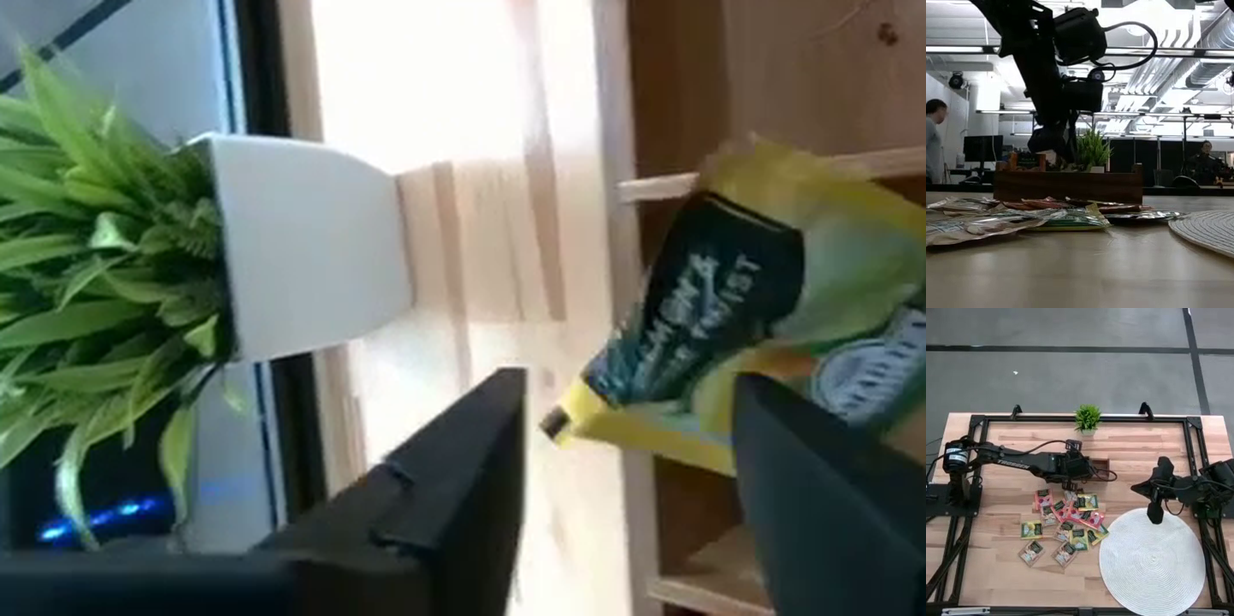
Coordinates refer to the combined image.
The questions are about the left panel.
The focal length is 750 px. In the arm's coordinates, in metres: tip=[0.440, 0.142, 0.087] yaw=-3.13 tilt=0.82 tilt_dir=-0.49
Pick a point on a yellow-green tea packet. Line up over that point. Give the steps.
Yellow-green tea packet: pixel (802, 331)
Spot straight below the gripper: (701, 400)
Offset right in the image ≈ 0.010 m
Offset up in the image ≈ 0.011 m
Image right, in the arm's axes = (cos(yaw), sin(yaw)) = (cos(-3.13), sin(-3.13)) = (-1.000, -0.012)
Image up, in the arm's axes = (-sin(yaw), cos(yaw)) = (0.012, -1.000)
Move = offset right × image right + offset up × image up = 0.010 × (-1.000, -0.012) + 0.011 × (0.012, -1.000) = (-0.010, -0.011) m
New position = tip + move = (0.440, 0.142) + (-0.010, -0.011) = (0.430, 0.131) m
Length of the move = √((-0.010)² + (-0.011)²) = 0.015 m
Already lined up (within 0.02 m)? 0.015 < 0.02, so yes
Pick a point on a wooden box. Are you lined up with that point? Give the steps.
Wooden box: pixel (874, 68)
Spot straight below the gripper: (701, 400)
Offset right in the image ≈ 0.009 m
Offset up in the image ≈ 0.063 m
Image right, in the arm's axes = (cos(yaw), sin(yaw)) = (cos(-3.13), sin(-3.13)) = (-1.000, -0.012)
Image up, in the arm's axes = (-sin(yaw), cos(yaw)) = (0.012, -1.000)
Move = offset right × image right + offset up × image up = 0.009 × (-1.000, -0.012) + 0.063 × (0.012, -1.000) = (-0.008, -0.063) m
New position = tip + move = (0.440, 0.142) + (-0.008, -0.063) = (0.432, 0.079) m
Length of the move = √((-0.008)² + (-0.063)²) = 0.064 m
Lined up (within 0.02 m)? 0.064 ≥ 0.02, so no
